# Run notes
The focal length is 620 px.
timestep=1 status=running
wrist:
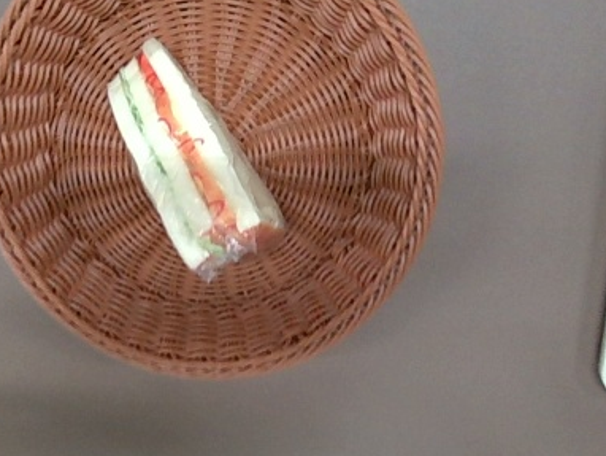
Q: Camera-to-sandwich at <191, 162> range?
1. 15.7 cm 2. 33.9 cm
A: 2.
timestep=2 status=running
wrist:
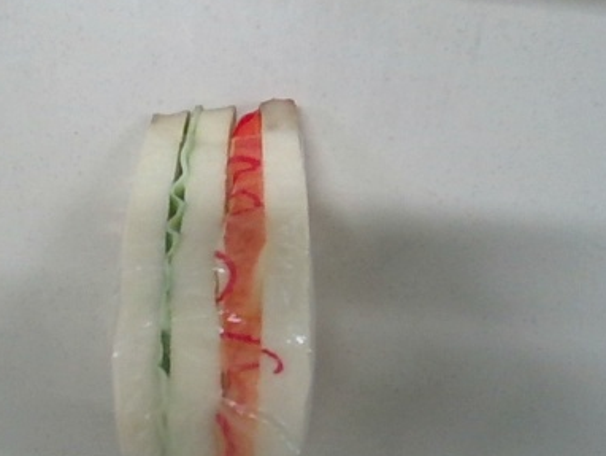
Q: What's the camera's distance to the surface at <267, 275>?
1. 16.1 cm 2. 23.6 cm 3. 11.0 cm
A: 1.
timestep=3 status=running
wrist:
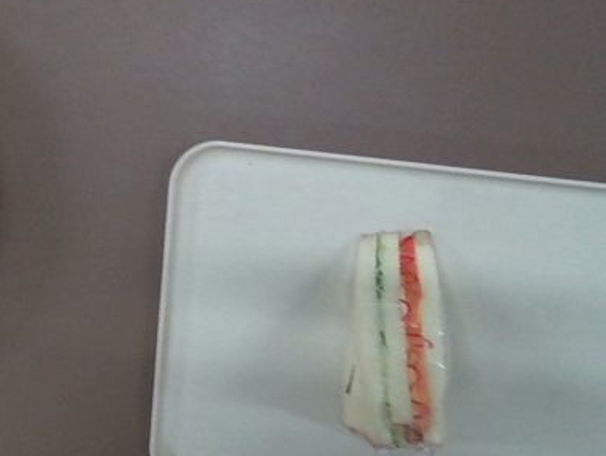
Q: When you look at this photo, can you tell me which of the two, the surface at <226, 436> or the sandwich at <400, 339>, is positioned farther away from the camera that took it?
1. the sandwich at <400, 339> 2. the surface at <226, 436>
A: 2.
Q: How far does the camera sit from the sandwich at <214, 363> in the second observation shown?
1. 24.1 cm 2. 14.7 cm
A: 2.
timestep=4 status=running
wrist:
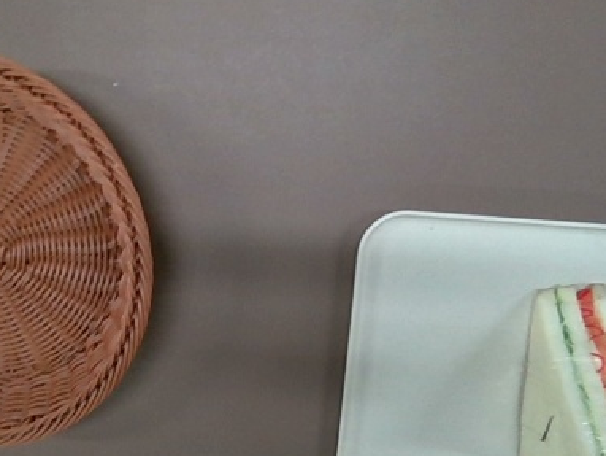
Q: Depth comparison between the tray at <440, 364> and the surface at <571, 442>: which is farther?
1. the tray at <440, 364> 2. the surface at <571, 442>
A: 1.
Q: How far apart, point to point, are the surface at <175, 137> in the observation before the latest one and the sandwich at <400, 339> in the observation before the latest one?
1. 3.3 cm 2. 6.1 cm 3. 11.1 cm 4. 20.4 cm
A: 4.
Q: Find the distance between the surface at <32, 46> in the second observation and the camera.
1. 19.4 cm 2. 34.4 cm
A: 1.
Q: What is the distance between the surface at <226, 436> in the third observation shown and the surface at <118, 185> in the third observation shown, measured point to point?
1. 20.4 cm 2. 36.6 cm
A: 1.
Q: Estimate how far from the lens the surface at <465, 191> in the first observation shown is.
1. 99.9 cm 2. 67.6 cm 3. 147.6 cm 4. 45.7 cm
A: 4.
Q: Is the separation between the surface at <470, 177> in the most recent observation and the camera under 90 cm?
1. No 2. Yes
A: 2.
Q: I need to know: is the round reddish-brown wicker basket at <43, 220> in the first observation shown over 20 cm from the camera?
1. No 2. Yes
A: 2.
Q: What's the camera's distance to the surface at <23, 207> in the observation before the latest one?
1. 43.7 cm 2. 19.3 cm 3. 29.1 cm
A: 1.
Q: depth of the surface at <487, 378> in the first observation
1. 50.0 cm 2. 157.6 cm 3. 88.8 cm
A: 1.
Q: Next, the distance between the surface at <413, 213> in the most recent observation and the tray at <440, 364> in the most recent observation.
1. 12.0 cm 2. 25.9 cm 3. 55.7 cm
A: 1.
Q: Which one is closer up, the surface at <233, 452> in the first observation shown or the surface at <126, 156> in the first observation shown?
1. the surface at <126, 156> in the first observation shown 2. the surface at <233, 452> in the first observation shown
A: 1.
